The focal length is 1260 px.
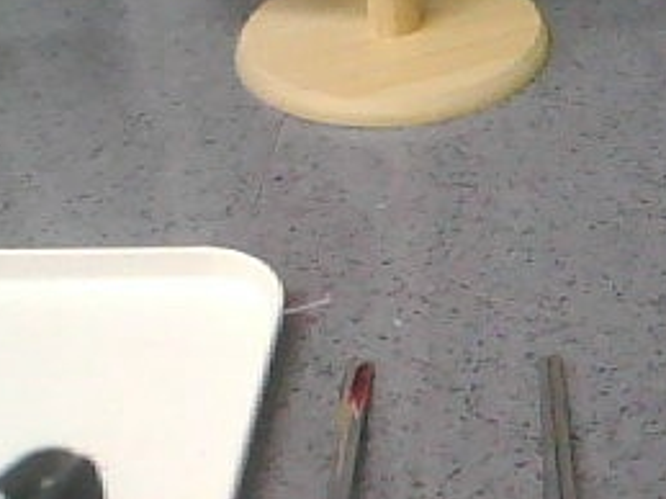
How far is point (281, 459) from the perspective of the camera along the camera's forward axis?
0.396 metres

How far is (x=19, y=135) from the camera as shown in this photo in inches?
22.41

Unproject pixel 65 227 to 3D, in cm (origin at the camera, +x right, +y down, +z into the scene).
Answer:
(-10.3, -0.9, 50.9)

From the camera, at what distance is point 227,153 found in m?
0.542

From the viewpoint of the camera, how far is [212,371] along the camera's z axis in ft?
1.406

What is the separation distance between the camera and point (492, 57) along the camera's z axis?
1.845ft

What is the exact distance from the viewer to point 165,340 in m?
0.443

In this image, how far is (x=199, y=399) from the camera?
1.371ft

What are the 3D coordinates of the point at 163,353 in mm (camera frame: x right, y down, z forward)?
(-56, 35, 438)

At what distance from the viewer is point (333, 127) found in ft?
1.810

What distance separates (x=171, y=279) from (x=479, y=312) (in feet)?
0.366

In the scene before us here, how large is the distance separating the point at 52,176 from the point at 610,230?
0.756ft

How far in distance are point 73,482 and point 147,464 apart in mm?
292

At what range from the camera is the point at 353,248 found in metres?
0.479

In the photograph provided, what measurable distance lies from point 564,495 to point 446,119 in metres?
0.224

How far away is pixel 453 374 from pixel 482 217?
89 mm

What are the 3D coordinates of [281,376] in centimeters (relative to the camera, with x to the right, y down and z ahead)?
(-1.7, 4.2, 42.6)
